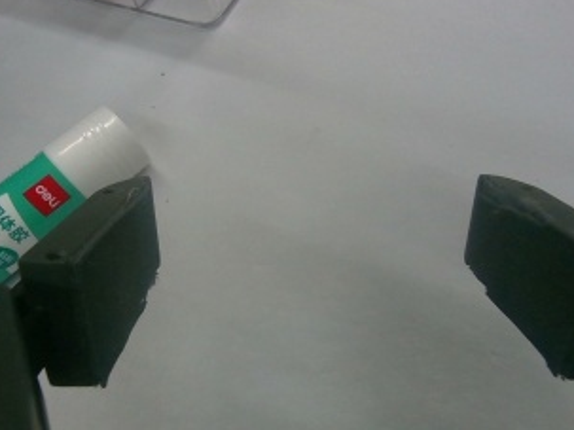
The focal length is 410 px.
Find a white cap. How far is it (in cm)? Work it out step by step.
Position in the image: (99, 154)
Edge pixels: (68, 177), (130, 131)
Apparent span = √((130 - 68)² + (177 - 131)²) = 77 px
Physical span ≈ 2.5 cm
Distance from the camera = focal length · physical span / apparent span = 410 · 2.5 / 77 = 13.3 cm
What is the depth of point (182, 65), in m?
0.184
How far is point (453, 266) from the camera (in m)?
0.130
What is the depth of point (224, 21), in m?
0.195
